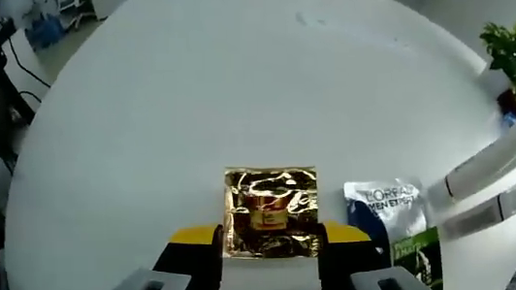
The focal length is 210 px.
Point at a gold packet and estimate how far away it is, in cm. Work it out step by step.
Pixel: (270, 204)
Opposite edges: (225, 213), (318, 212)
Size in the image = sqrt((318 - 225)**2 + (213 - 212)**2) = 93 px
Real size ~ 5.9 cm
Depth = focal length * real size / size in the image = 210 * 5.9 / 93 = 13.3 cm
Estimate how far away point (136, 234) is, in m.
0.128
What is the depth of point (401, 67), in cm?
30.3
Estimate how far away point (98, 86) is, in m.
0.201
